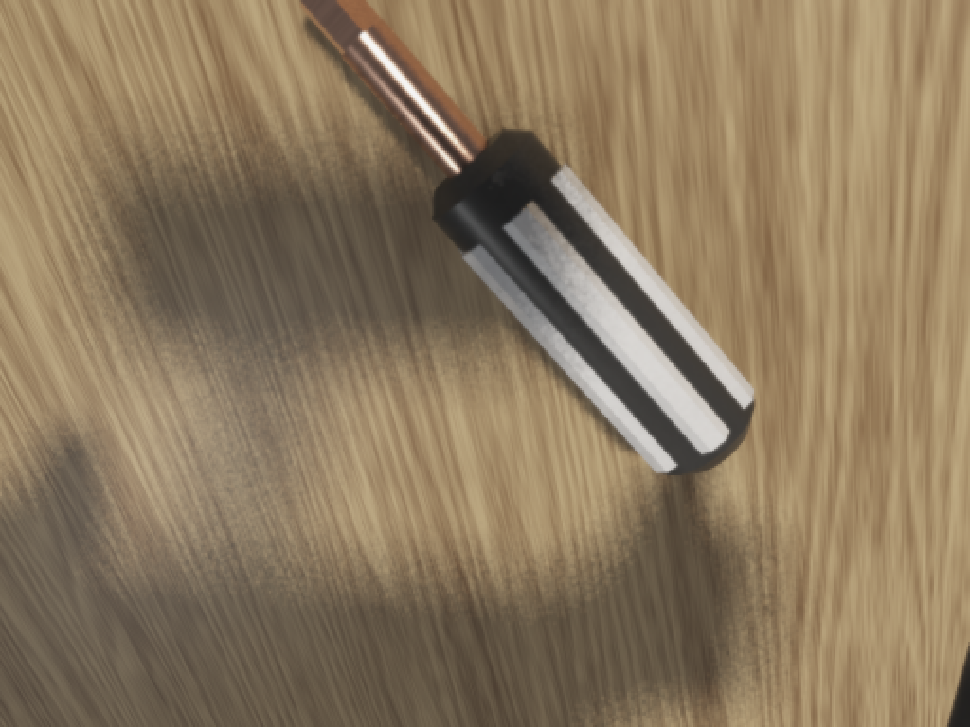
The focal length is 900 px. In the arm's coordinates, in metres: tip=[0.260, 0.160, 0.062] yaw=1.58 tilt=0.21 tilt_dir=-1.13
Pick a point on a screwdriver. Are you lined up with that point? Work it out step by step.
Screwdriver: pixel (557, 262)
Spot straight below the gripper: (537, 308)
Offset right in the image: about 0.006 m
Offset up in the image: about 0.020 m
Image right, in the arm's axes = (cos(yaw), sin(yaw)) = (cos(1.58), sin(1.58)) = (-0.009, 1.000)
Image up, in the arm's axes = (-sin(yaw), cos(yaw)) = (-1.000, -0.009)
Move = offset right * image right + offset up * image up = 0.006 * (-0.009, 1.000) + 0.020 * (-1.000, -0.009) = (-0.020, 0.006) m
Goal = tip + move = (0.260, 0.160) + (-0.020, 0.006) = (0.240, 0.166) m
Length of the move = sqrt((-0.020)^2 + 0.006^2) = 0.021 m
Lined up (within 0.02 m)? 0.021 >= 0.02, so no
